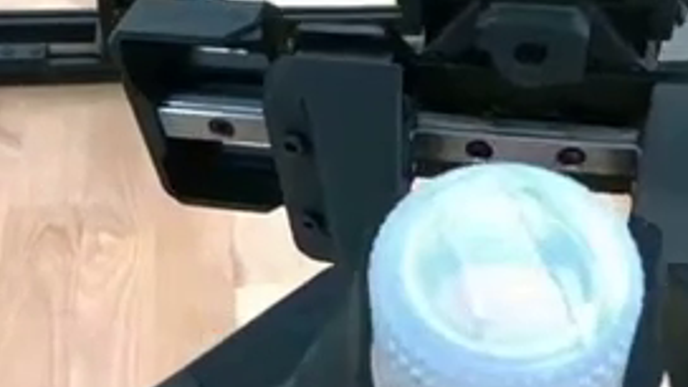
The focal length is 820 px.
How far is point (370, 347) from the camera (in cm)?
10.2
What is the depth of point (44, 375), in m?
0.450
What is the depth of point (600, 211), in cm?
9.9
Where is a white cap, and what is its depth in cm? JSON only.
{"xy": [507, 274], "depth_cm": 9.3}
